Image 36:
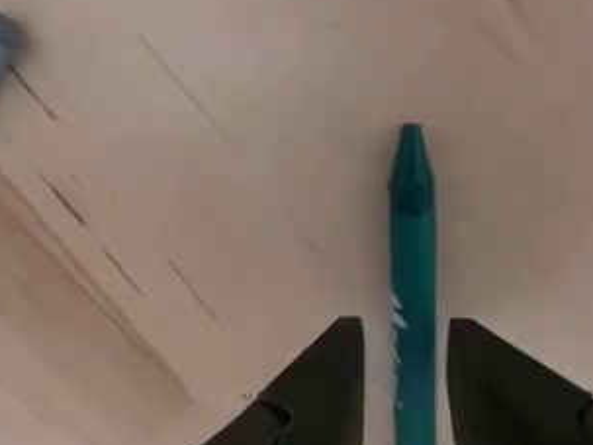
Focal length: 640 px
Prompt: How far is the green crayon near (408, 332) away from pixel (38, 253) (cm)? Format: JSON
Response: {"result_cm": 7.2}

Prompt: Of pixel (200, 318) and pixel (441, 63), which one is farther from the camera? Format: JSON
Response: {"result": "pixel (200, 318)"}

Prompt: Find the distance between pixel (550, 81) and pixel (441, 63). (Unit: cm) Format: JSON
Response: {"result_cm": 1.8}

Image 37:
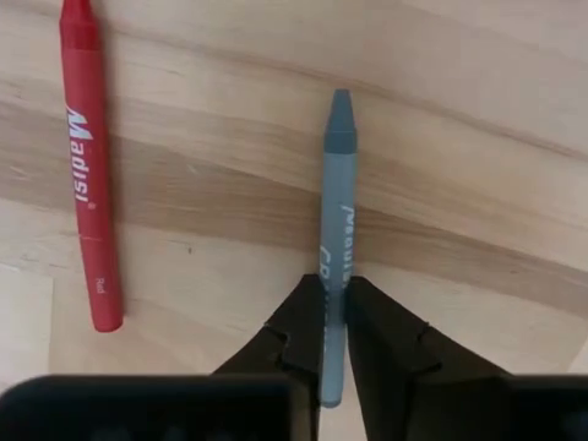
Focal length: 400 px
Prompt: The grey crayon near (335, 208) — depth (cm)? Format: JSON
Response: {"result_cm": 9.3}

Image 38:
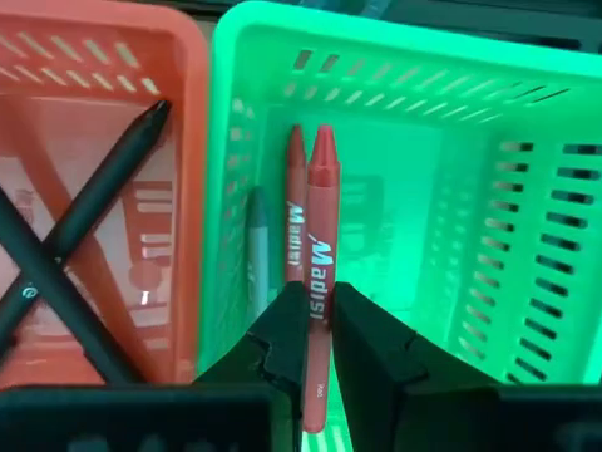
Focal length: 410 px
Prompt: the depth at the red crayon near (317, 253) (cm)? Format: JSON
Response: {"result_cm": 9.9}

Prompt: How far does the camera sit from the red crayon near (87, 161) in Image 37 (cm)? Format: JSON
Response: {"result_cm": 9.5}

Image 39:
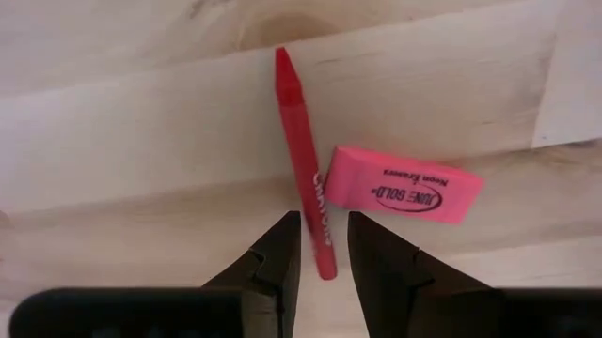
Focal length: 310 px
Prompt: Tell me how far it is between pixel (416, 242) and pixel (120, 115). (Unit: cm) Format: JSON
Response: {"result_cm": 11.3}

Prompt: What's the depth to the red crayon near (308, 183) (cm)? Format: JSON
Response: {"result_cm": 9.8}

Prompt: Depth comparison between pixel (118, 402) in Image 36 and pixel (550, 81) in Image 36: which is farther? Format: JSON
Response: {"result": "pixel (118, 402) in Image 36"}

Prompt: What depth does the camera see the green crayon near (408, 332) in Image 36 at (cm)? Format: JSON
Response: {"result_cm": 11.2}

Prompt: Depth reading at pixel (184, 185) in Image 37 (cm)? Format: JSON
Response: {"result_cm": 9.9}

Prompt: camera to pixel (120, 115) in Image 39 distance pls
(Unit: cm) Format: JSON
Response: {"result_cm": 9.2}

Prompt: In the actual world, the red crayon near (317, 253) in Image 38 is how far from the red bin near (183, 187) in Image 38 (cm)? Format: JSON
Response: {"result_cm": 3.5}

